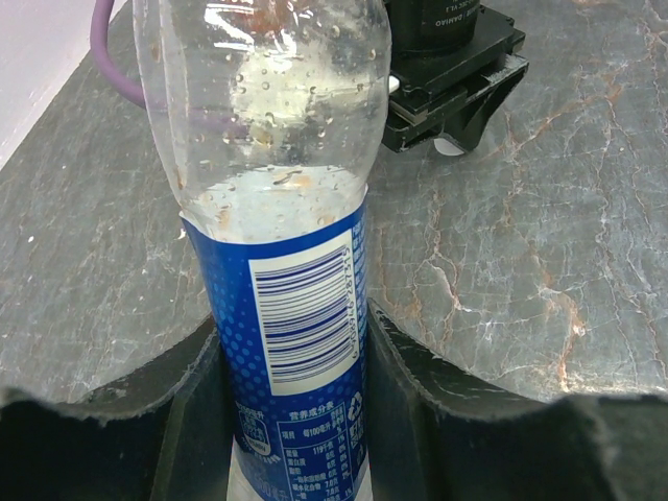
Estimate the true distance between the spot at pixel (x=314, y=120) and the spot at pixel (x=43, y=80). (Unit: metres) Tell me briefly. Just about 0.704 m.
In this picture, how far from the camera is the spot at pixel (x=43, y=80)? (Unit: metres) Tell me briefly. Close to 0.616 m.
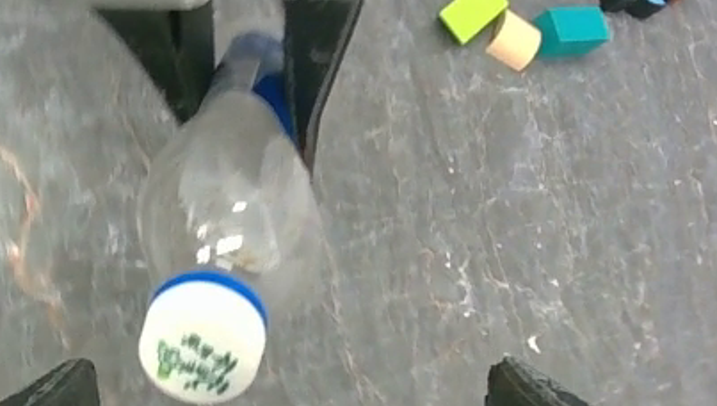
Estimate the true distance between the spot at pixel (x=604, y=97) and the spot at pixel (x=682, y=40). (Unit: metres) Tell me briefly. Just about 0.118 m.
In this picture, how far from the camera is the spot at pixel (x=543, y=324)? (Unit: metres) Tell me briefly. Close to 0.486 m.
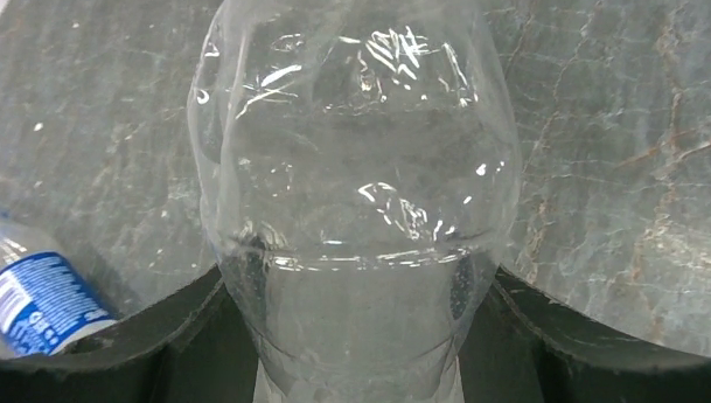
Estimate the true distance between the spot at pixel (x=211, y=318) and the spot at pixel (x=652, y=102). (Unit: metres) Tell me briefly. Just about 0.243 m.
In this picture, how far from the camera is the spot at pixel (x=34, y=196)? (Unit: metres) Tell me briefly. Close to 0.418 m.
